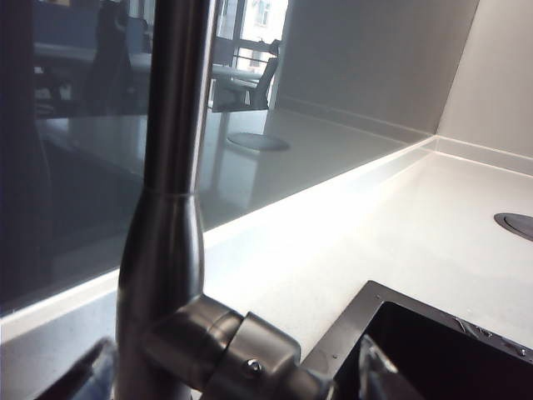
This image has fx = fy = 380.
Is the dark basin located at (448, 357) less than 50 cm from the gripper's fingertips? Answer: Yep
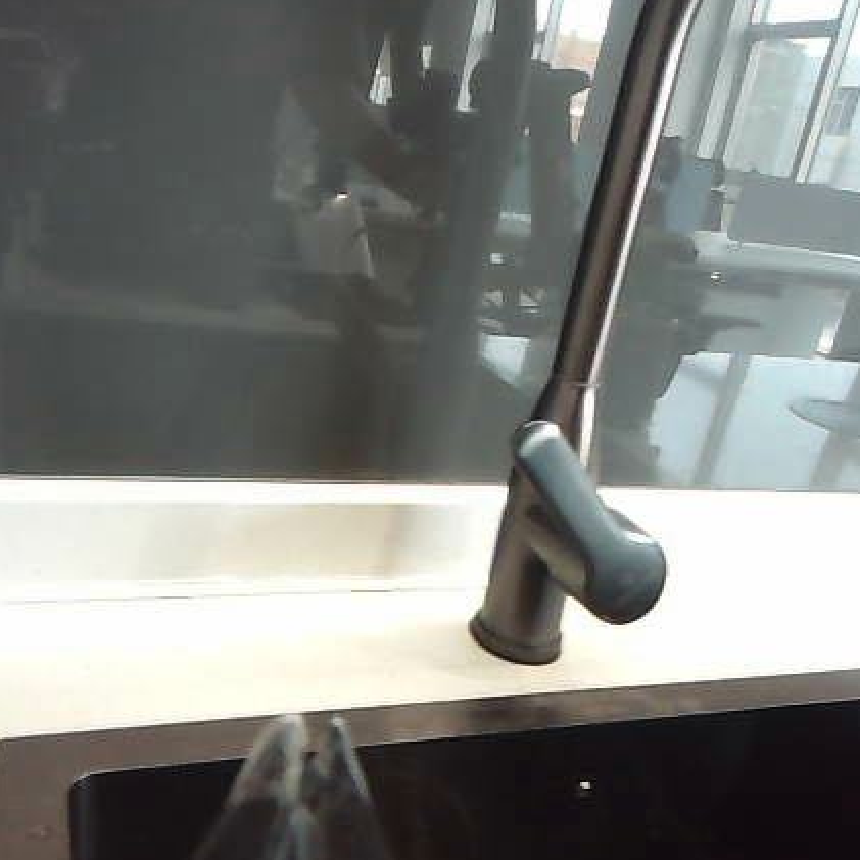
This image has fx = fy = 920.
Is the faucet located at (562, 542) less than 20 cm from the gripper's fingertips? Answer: Nope
